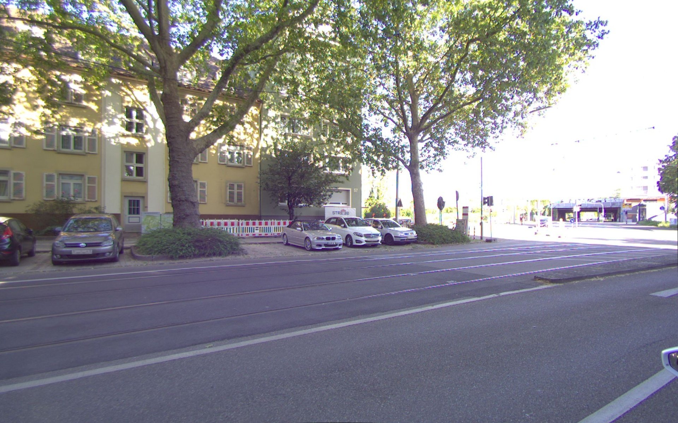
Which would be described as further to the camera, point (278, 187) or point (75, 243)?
point (278, 187)

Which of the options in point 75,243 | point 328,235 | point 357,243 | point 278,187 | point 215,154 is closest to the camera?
point 75,243

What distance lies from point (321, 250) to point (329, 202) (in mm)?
16225

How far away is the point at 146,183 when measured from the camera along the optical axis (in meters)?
23.8

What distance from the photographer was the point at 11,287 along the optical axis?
6.78 m

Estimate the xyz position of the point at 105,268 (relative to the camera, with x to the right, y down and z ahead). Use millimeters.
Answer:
(-6501, 1438, 9589)

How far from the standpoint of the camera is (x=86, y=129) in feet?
72.3

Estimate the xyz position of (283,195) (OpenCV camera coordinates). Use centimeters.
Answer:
(-416, -128, 2491)

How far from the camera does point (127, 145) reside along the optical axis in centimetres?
2316

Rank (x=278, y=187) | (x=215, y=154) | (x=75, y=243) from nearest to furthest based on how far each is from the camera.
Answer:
(x=75, y=243), (x=215, y=154), (x=278, y=187)

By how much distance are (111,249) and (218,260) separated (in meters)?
3.78

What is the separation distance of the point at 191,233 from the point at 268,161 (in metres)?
15.3

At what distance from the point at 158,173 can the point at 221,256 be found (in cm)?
1427

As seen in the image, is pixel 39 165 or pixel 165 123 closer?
pixel 165 123

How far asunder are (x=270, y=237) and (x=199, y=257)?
322 inches

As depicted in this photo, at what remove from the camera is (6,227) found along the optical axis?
10.7 metres

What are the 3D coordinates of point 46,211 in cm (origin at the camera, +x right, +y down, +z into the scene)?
(-1617, -15, 1904)

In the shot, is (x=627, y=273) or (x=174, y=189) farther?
(x=174, y=189)

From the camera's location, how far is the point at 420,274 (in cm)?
839

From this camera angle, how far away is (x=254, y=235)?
2139cm

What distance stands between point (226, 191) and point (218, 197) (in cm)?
71

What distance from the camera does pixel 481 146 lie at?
87.5ft

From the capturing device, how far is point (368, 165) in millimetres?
24012
